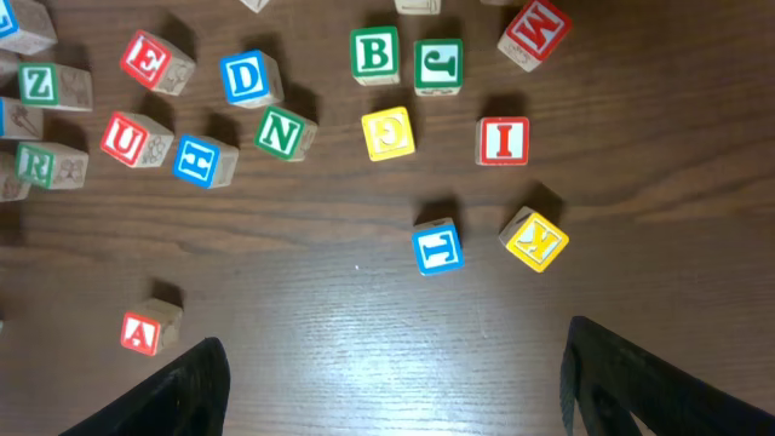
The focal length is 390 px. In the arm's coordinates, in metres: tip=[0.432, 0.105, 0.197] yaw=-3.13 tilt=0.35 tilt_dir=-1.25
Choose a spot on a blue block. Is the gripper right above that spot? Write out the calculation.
Blue block: pixel (434, 241)
Going straight down, the gripper lands at: (412, 243)
Error right in the picture ≈ 0.014 m
Error up in the picture ≈ 0.002 m
Picture right, in the arm's axes = (cos(yaw), sin(yaw)) = (cos(-3.13), sin(-3.13)) = (-1.000, -0.012)
Picture up, in the arm's axes = (-sin(yaw), cos(yaw)) = (0.012, -1.000)
Move = error right × picture right + error up × picture up = 0.014 × (-1.000, -0.012) + 0.002 × (0.012, -1.000) = (-0.014, -0.002) m
New position = tip + move = (0.432, 0.105) + (-0.014, -0.002) = (0.418, 0.103) m
Length of the move = √((-0.014)² + (-0.002)²) = 0.014 m
Lined up (within 0.02 m)? 0.014 < 0.02, so yes
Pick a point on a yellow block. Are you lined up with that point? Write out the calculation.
Yellow block: pixel (385, 125)
Going straight down, the gripper lands at: (412, 243)
Error right in the picture ≈ -0.018 m
Error up in the picture ≈ 0.078 m
Picture right, in the arm's axes = (cos(yaw), sin(yaw)) = (cos(-3.13), sin(-3.13)) = (-1.000, -0.012)
Picture up, in the arm's axes = (-sin(yaw), cos(yaw)) = (0.012, -1.000)
Move = error right × picture right + error up × picture up = -0.018 × (-1.000, -0.012) + 0.078 × (0.012, -1.000) = (0.019, -0.078) m
New position = tip + move = (0.432, 0.105) + (0.019, -0.078) = (0.451, 0.027) m
Length of the move = √(0.019² + (-0.078)²) = 0.080 m
Lined up (within 0.02 m)? 0.080 ≥ 0.02, so no
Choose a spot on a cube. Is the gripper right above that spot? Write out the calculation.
Cube: pixel (534, 240)
Going straight down, the gripper lands at: (412, 243)
Error right in the picture ≈ 0.080 m
Error up in the picture ≈ 0.004 m
Picture right, in the arm's axes = (cos(yaw), sin(yaw)) = (cos(-3.13), sin(-3.13)) = (-1.000, -0.012)
Picture up, in the arm's axes = (-sin(yaw), cos(yaw)) = (0.012, -1.000)
Move = error right × picture right + error up × picture up = 0.080 × (-1.000, -0.012) + 0.004 × (0.012, -1.000) = (-0.080, -0.005) m
New position = tip + move = (0.432, 0.105) + (-0.080, -0.005) = (0.352, 0.100) m
Length of the move = √((-0.080)² + (-0.005)²) = 0.080 m
Lined up (within 0.02 m)? 0.080 ≥ 0.02, so no
